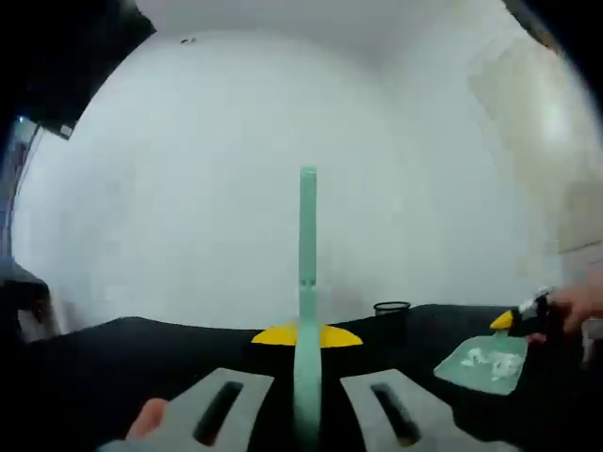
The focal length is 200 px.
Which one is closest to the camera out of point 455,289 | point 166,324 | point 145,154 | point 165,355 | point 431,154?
point 165,355

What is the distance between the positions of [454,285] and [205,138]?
3.650ft

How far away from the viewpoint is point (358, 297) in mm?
665

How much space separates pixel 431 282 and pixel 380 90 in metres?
1.13

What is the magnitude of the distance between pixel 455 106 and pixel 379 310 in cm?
86.1

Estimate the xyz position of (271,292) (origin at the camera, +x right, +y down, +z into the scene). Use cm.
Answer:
(-11.2, 18.6, 58.5)

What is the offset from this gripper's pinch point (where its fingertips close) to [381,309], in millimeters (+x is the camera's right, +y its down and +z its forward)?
(160, 118, 264)

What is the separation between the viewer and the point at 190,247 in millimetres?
533

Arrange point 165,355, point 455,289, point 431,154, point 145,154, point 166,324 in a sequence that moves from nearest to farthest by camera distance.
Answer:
point 165,355 < point 166,324 < point 145,154 < point 455,289 < point 431,154

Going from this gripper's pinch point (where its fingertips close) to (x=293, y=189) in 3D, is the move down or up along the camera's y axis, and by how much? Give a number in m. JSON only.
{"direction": "up", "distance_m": 0.192}

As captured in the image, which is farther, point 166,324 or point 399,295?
point 399,295

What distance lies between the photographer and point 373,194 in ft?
2.50

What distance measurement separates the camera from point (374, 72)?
0.99 meters

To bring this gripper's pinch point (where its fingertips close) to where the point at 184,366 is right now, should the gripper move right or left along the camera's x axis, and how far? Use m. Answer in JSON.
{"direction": "left", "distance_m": 0.217}

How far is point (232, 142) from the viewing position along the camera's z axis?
2.042ft

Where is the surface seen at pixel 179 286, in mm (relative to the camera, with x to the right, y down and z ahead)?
(-396, 169, 501)

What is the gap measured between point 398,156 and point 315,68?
0.67 m

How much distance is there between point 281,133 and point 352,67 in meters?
0.82

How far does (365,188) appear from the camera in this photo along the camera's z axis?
0.75 m

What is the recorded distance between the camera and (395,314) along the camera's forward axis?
374mm

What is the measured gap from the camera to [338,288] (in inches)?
25.58

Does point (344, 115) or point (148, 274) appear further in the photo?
point (344, 115)

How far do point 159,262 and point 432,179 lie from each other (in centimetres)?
111.3

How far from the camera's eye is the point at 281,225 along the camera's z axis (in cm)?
62.9

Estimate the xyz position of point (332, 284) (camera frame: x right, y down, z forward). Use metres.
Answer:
(0.079, 0.177, 0.645)

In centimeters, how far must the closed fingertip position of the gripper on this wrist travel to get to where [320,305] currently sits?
53.5

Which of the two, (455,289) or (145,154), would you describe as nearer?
(145,154)
